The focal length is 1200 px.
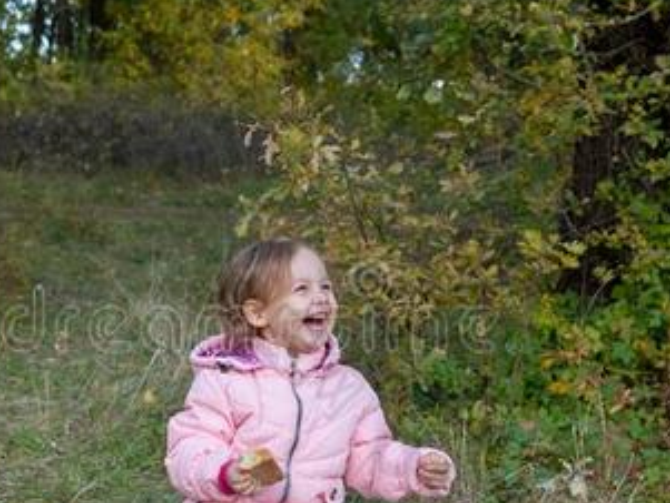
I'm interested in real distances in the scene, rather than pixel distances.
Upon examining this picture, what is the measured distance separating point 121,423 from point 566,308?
6.00 ft

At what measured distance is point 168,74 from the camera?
723 inches

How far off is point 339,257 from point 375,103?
80.6 inches

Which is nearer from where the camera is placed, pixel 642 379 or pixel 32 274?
pixel 642 379

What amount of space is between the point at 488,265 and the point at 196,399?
80.4 inches

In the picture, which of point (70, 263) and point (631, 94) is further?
point (70, 263)

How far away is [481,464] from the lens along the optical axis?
4.19 metres

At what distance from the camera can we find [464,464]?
419 cm

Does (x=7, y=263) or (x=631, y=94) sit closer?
(x=631, y=94)

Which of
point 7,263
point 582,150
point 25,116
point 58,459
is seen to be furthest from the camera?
point 25,116

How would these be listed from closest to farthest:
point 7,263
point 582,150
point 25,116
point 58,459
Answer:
point 58,459, point 582,150, point 7,263, point 25,116

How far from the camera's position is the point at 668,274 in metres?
4.68

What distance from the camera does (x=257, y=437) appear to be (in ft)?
10.2

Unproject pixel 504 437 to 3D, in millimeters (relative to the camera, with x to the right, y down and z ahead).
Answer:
(610, 673, 4375)

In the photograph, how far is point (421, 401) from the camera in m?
4.69

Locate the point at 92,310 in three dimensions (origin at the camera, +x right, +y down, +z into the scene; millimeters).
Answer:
(-1350, 327, 6623)

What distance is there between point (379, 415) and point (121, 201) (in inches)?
336

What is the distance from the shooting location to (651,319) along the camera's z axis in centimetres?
457

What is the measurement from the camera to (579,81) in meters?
4.75

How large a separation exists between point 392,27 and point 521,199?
1391 millimetres

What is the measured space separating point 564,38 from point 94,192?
7.76 metres

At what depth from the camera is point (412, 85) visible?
5293mm

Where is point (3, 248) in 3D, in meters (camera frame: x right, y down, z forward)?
(-2.14, -0.02, 7.65)
